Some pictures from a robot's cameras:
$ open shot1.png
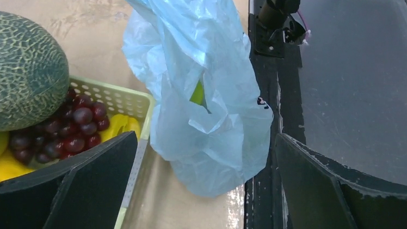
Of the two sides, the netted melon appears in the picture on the left.
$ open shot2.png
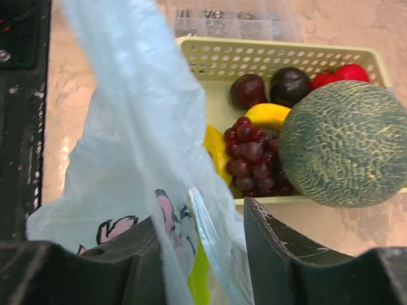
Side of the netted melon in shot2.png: right.
